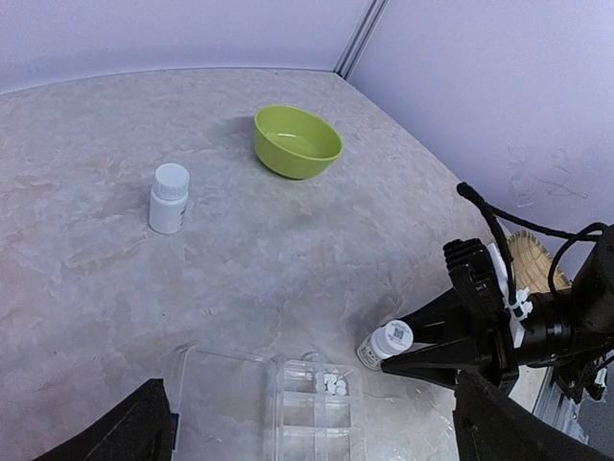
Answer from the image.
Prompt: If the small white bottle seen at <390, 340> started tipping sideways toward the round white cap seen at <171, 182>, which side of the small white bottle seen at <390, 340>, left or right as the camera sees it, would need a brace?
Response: left

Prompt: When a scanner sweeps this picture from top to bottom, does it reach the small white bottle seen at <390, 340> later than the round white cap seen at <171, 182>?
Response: yes

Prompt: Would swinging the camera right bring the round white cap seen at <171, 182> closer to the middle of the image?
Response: no

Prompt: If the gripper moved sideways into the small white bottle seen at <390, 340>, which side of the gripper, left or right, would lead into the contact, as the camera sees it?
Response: right

